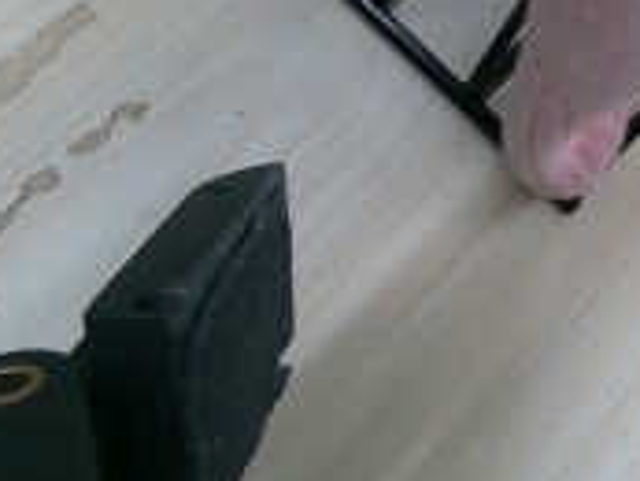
By my estimate, pixel [512, 160] is 15.7 cm from the camera.
Checking pixel [116, 464] against pixel [438, 249], the one with less depth is pixel [116, 464].
From where the picture was taken, pixel [545, 201] is about 17.6 cm away.
